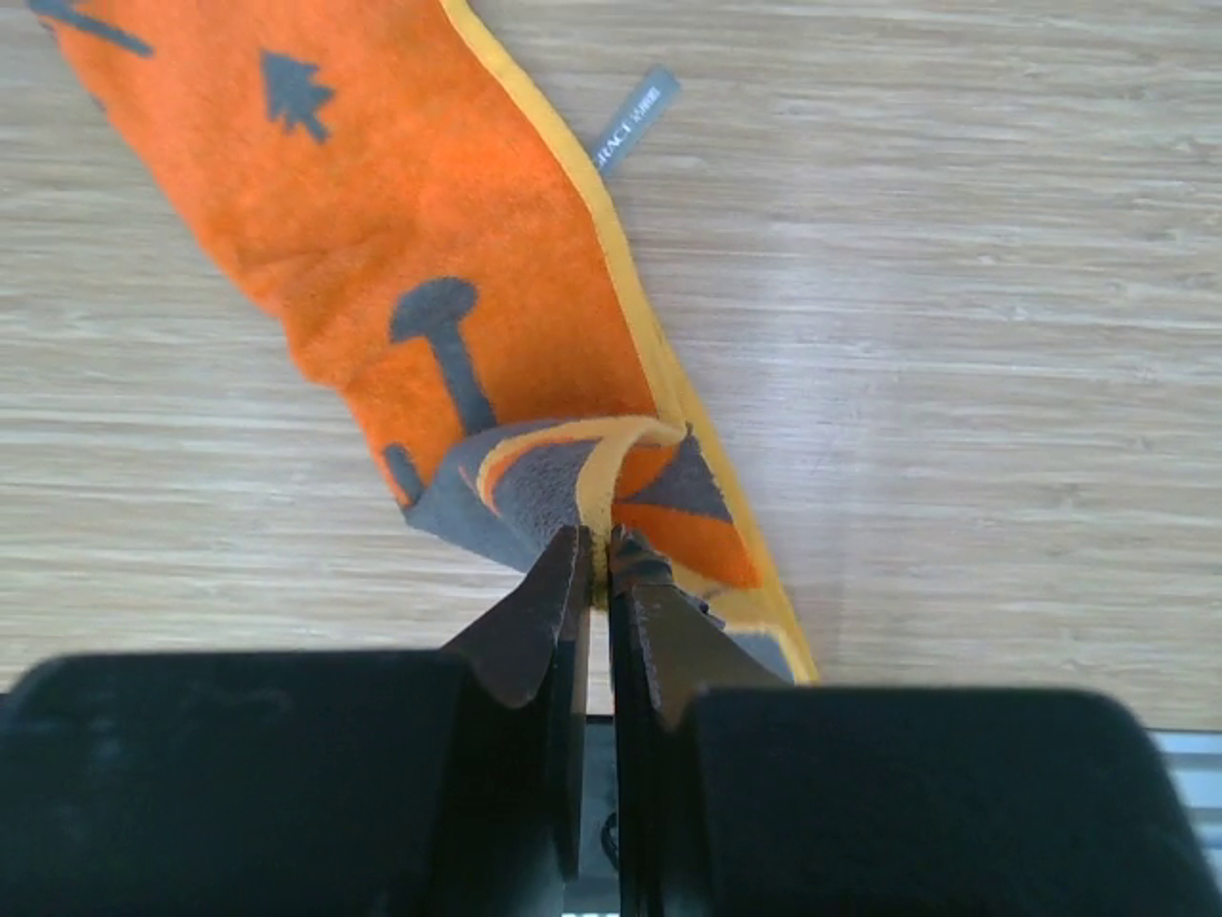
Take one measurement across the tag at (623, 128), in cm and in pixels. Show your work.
True span ≈ 4.3 cm
Edges: (594, 162), (671, 75)
Apparent span = sqrt((671 - 594)^2 + (162 - 75)^2) = 116 px
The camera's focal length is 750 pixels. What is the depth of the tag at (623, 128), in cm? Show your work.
Distance from the camera = focal length * true span / apparent span = 750 * 4.3 / 116 = 27.8 cm
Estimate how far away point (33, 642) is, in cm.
33.2
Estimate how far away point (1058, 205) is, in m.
0.294
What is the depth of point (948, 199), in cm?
29.3
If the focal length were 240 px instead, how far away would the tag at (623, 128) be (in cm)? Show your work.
Distance from the camera = focal length * true span / apparent span = 240 * 4.3 / 116 = 8.9 cm
